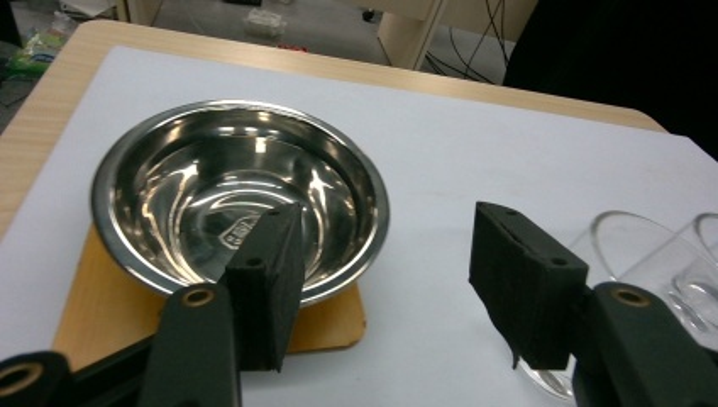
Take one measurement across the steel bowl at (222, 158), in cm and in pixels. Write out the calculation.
Actual span ~ 13.5 cm
Edge pixels: (92, 187), (389, 212)
Span in pixels = sqrt((389 - 92)**2 + (212 - 187)**2) = 298 px
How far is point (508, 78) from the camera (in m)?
1.62
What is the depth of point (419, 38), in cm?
167.9
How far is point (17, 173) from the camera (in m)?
0.23
